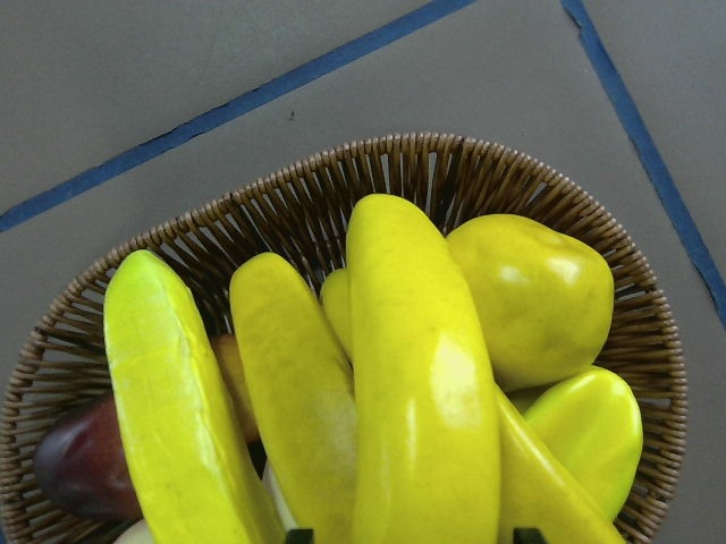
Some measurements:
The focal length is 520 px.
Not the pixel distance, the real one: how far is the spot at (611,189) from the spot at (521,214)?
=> 0.060 m.
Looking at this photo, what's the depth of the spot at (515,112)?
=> 0.274 m.
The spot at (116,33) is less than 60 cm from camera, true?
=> Yes.
